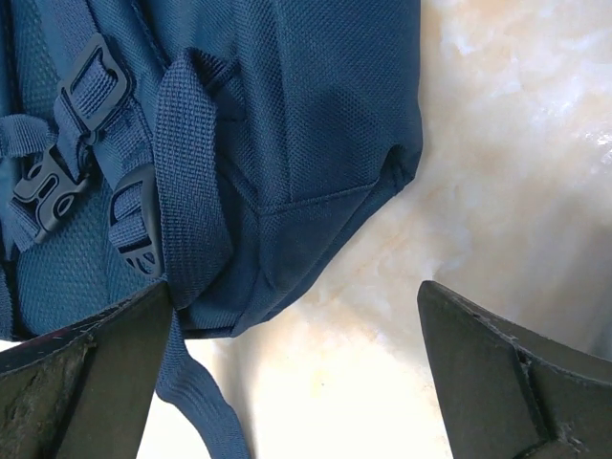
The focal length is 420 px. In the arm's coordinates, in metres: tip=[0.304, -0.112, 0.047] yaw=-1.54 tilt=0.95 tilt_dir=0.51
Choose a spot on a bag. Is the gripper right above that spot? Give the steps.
Bag: at (191, 172)
Where the gripper would land: (295, 289)
Gap right in the image ≈ -0.010 m
Gap up in the image ≈ 0.040 m
Image right, in the arm's axes = (cos(yaw), sin(yaw)) = (cos(-1.54), sin(-1.54)) = (0.031, -1.000)
Image up, in the arm's axes = (-sin(yaw), cos(yaw)) = (1.000, 0.031)
Move = gap right × image right + gap up × image up = -0.010 × (0.031, -1.000) + 0.040 × (1.000, 0.031) = (0.040, 0.011) m
Target = tip + move = (0.304, -0.112) + (0.040, 0.011) = (0.344, -0.101) m
Length of the move = √(0.040² + 0.011²) = 0.041 m
Lined up (within 0.02 m)? 0.041 ≥ 0.02, so no
